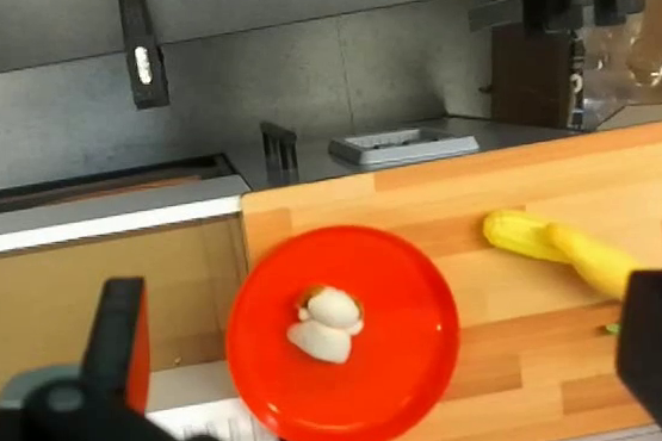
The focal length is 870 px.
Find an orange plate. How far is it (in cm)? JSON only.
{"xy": [401, 371], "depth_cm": 71.4}
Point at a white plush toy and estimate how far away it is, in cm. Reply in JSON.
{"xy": [326, 324], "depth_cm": 68.9}
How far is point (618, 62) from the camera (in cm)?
124.7
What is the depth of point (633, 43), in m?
1.245
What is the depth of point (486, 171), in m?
0.706
